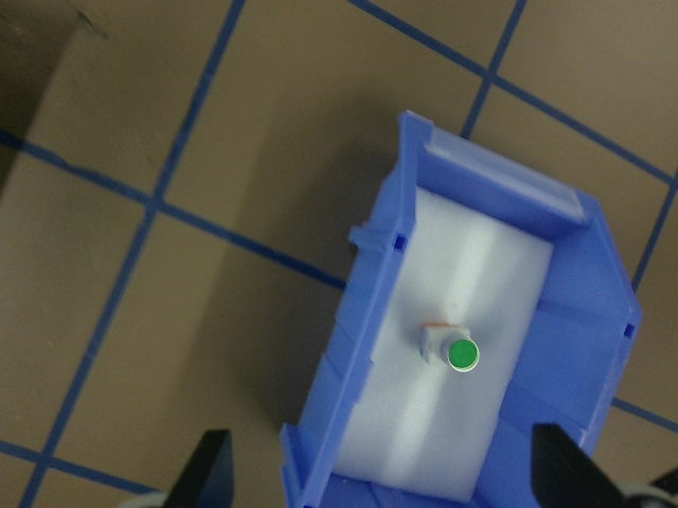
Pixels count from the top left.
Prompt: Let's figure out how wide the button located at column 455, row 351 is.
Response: Roughly 1.1 inches.

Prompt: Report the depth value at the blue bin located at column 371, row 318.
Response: 13.1 inches, roughly.

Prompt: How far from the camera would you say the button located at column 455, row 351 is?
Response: Its depth is about 16.9 inches.

